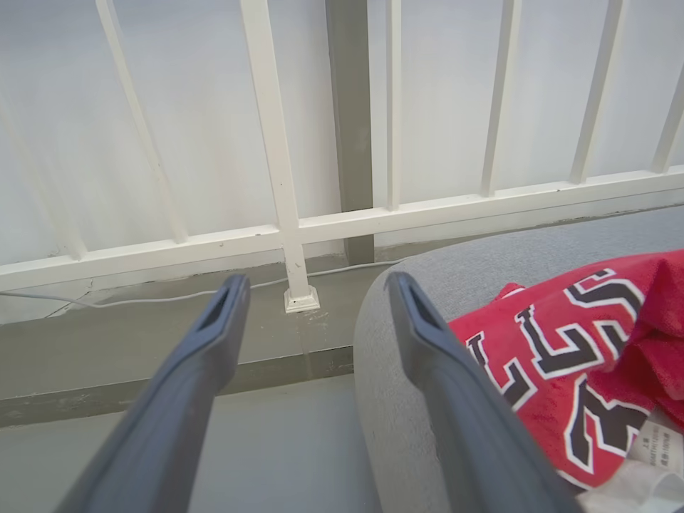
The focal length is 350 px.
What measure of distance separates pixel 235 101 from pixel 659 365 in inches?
31.58

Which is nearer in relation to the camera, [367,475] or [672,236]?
[672,236]

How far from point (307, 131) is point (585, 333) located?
770 mm

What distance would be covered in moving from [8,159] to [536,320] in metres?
1.028

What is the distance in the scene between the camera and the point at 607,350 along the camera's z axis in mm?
155

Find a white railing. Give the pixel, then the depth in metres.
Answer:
[278, 142], 0.569 metres

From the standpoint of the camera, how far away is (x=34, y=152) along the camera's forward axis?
0.503 metres

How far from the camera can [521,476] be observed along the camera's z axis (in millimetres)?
56

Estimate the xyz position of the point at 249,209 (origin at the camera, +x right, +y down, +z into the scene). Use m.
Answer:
(-0.240, -0.121, 0.881)

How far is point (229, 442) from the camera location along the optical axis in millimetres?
561

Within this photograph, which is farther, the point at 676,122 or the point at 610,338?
the point at 676,122

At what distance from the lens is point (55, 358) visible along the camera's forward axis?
638 mm

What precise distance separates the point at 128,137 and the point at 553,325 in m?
0.869

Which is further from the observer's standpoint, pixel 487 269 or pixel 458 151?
pixel 458 151

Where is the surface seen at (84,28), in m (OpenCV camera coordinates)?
(-0.513, -0.458, 0.624)

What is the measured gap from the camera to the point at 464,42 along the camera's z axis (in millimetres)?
779

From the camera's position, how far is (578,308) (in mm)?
161

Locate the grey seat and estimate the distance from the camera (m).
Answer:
(392, 400), 0.300 m

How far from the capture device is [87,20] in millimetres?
618
